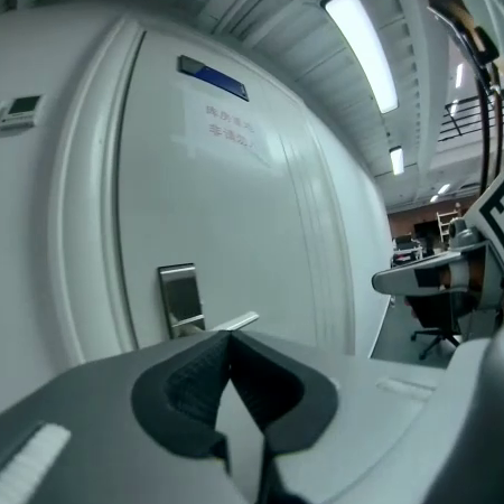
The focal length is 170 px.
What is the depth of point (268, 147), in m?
0.52
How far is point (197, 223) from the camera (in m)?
0.33
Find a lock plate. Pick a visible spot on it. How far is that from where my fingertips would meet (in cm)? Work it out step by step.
Where the fingertips would meet: at (241, 329), depth: about 11.0 cm
Lock plate: at (178, 297), depth: about 28.2 cm
Ahead = object depth - fingertip depth = 28.2 - 11.0 = 17.2 cm
Right of the fingertips: about -9.6 cm
Down from the fingertips: about 2.7 cm
Distance = sqrt(ahead^2 + right^2 + down^2) = sqrt(17.2^2 + (-9.6)^2 + 2.7^2) = 19.9 cm
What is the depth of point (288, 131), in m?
0.64
